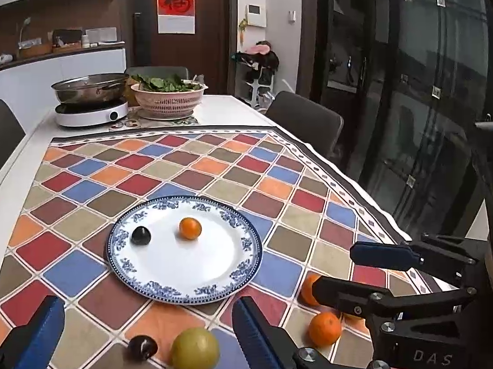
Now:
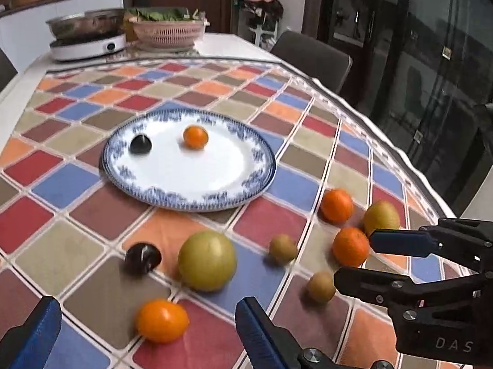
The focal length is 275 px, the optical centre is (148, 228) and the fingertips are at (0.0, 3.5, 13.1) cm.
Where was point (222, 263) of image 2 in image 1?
[207, 353]
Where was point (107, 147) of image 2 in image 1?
[111, 236]
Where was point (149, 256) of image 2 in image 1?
[148, 348]
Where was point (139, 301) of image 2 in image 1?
out of view
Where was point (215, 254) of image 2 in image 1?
[202, 346]
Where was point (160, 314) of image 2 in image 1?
out of view
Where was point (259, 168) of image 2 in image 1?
[247, 258]
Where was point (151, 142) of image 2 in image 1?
[150, 233]
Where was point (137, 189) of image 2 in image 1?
[138, 283]
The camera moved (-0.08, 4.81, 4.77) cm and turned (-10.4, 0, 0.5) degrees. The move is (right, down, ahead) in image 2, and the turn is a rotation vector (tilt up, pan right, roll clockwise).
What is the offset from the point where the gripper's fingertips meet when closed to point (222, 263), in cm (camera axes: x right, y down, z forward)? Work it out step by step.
In image 1: (207, 353)
Lens distortion: too large to triangulate
Depth ≈ 20.1 cm
Right of the camera ≈ 5.6 cm
Down from the camera ≈ 2.6 cm
Offset = (right, down, depth) - fingertips = (5.6, 2.6, 20.1) - (0.0, 3.5, 13.1) = (5.6, -0.9, 7.0) cm
Between the fingers? no
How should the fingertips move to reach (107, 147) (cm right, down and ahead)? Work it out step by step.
In image 1: (111, 236)
Lens distortion: too large to triangulate
Depth ≈ 34.6 cm
Right of the camera ≈ -5.4 cm
Down from the camera ≈ -10.7 cm
Offset = (right, down, depth) - fingertips = (-5.4, -10.7, 34.6) - (0.0, 3.5, 13.1) = (-5.4, -14.2, 21.5) cm
Between the fingers? no
